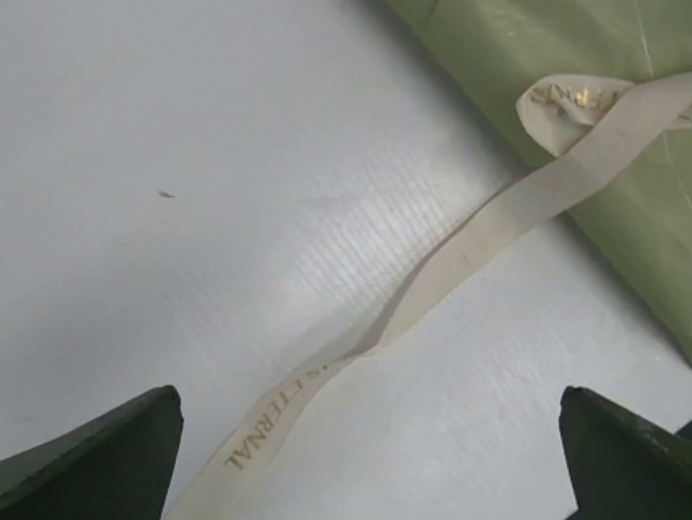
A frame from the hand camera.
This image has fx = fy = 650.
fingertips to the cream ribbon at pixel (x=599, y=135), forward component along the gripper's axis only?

17.8 centimeters.

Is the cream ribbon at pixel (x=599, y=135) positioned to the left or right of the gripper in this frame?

Right.

